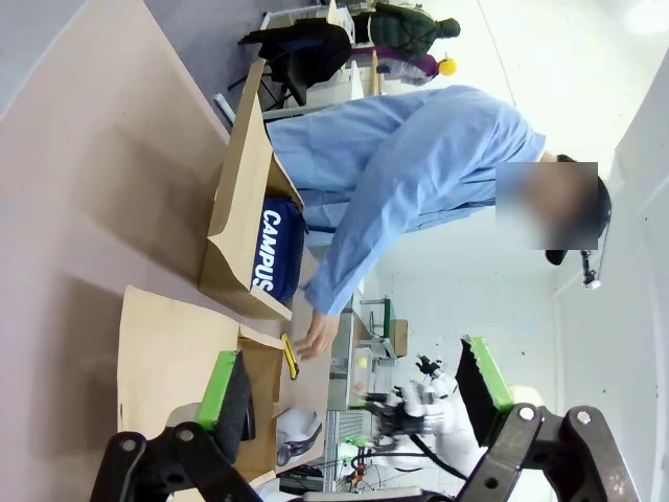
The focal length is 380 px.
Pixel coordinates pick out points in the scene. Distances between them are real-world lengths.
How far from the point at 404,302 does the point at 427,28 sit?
2531mm

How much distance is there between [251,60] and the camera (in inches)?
92.79

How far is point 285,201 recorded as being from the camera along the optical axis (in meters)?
0.730

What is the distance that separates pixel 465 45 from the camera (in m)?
2.477

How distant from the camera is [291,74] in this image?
2.352 metres

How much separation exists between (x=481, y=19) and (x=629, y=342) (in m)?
2.552

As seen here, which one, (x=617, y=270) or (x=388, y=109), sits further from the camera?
(x=617, y=270)

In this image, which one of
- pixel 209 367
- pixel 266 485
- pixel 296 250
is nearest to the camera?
pixel 209 367

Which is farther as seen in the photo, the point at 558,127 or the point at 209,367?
the point at 558,127

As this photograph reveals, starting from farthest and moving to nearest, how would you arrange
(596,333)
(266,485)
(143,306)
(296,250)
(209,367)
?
(596,333), (266,485), (296,250), (209,367), (143,306)

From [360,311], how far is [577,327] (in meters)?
2.102

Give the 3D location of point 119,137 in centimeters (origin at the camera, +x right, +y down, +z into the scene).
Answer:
(-24.7, -13.7, 37.3)

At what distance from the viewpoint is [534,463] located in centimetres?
8.9

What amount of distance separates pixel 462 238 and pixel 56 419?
11.471ft

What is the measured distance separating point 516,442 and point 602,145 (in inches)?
136.00

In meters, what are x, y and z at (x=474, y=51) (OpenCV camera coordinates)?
(1.074, -1.576, 2.490)

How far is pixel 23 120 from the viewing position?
0.791 feet

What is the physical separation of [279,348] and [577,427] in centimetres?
57.6

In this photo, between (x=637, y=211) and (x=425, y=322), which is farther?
(x=425, y=322)

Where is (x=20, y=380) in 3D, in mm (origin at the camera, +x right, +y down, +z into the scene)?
(-276, 109, 237)

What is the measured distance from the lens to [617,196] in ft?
7.953

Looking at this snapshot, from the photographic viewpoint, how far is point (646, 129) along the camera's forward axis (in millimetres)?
1975

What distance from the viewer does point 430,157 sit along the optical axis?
2.304 feet
